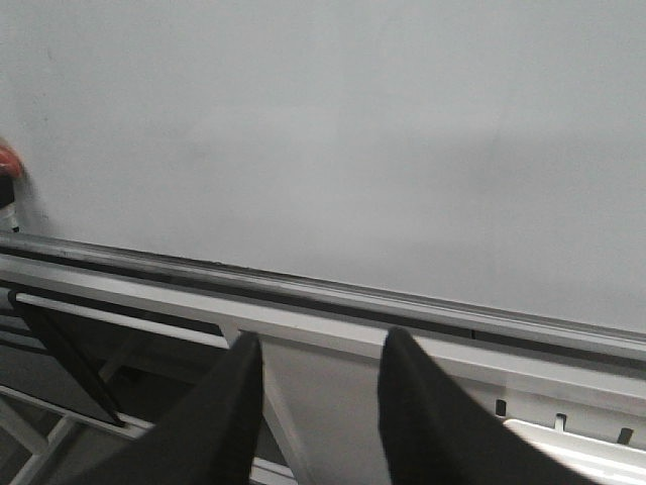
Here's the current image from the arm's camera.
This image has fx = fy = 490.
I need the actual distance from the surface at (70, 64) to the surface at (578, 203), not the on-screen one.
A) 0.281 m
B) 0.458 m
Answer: A
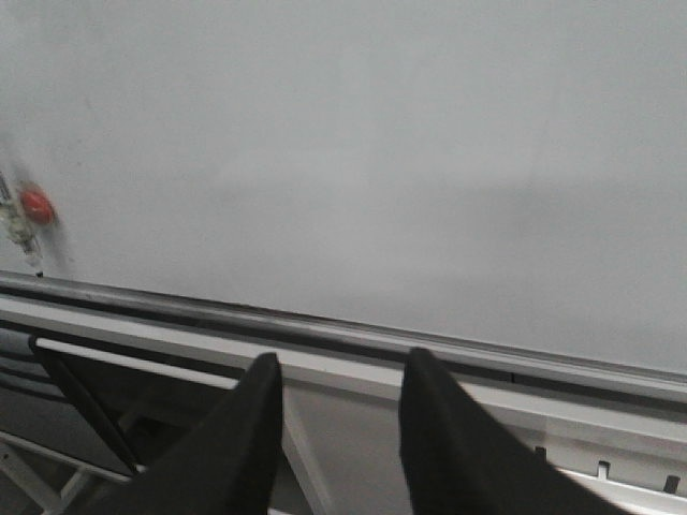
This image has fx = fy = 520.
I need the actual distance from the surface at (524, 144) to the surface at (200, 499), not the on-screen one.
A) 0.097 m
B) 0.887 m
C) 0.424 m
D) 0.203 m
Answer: D
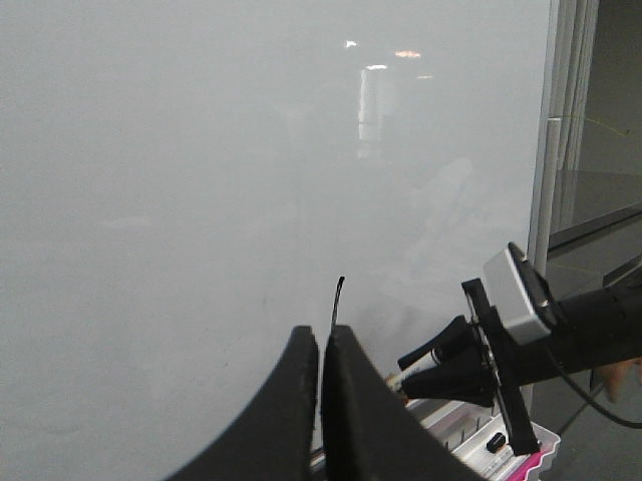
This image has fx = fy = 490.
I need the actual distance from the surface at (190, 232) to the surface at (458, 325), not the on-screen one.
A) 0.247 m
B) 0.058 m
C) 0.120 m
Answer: A
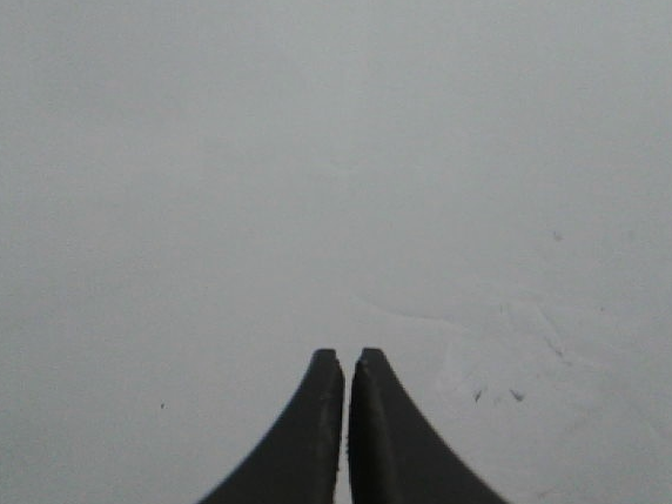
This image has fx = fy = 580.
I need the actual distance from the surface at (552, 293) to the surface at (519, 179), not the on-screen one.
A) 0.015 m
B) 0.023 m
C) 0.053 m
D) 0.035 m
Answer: C
